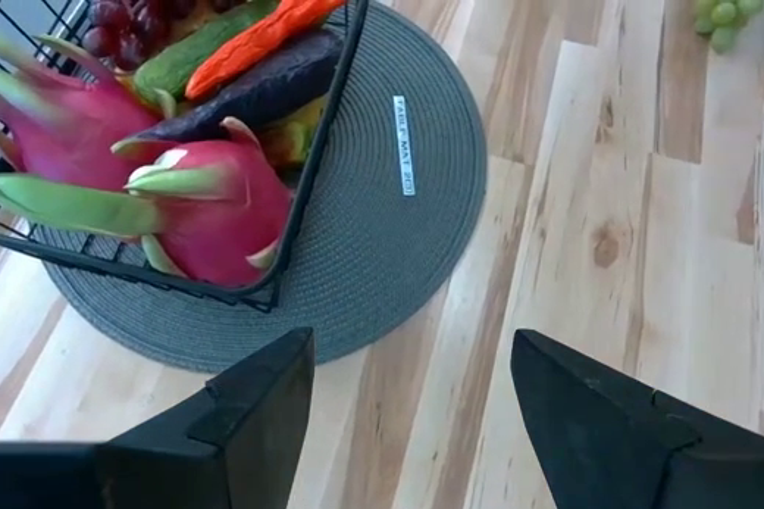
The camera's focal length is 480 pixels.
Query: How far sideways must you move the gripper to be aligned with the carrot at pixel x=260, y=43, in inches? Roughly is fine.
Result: Should be 3 inches to the left.
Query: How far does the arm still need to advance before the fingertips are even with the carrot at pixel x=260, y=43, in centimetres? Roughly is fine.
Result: Roughly 24 centimetres.
